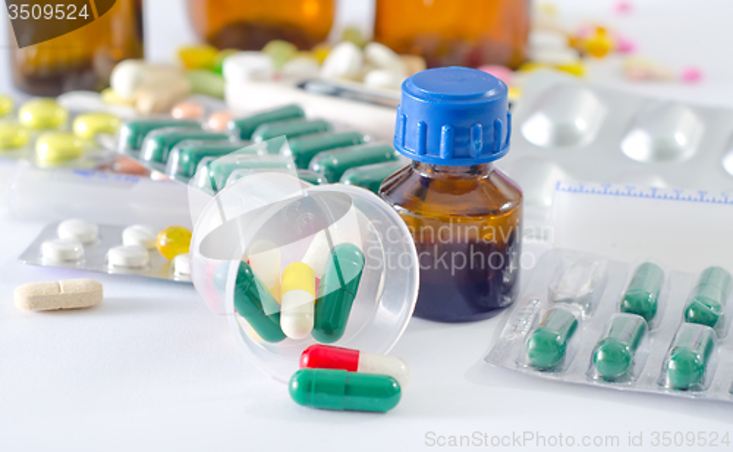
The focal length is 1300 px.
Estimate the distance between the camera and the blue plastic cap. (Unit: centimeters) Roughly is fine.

Looks like 25 centimetres.

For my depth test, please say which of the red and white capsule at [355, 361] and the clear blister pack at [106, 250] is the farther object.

My answer is the clear blister pack.

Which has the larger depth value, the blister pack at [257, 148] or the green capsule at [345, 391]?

The blister pack sits farther back.

